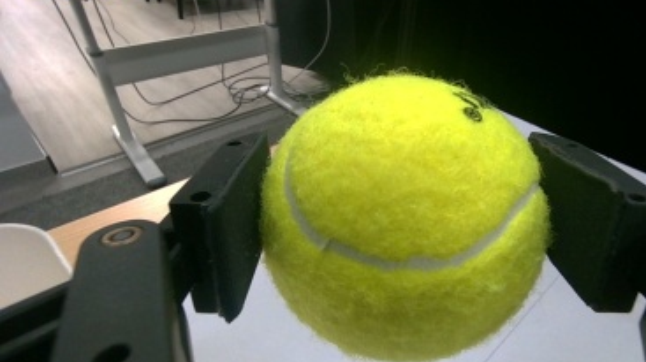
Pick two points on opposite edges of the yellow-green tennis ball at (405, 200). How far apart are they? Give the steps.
Physical span ≈ 5.4 cm
Opposite edges: (405, 74), (405, 361)
Apparent span = 361 - 74 = 287 px
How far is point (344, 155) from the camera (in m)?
0.063
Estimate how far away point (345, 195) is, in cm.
6.1
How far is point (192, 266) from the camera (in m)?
0.076
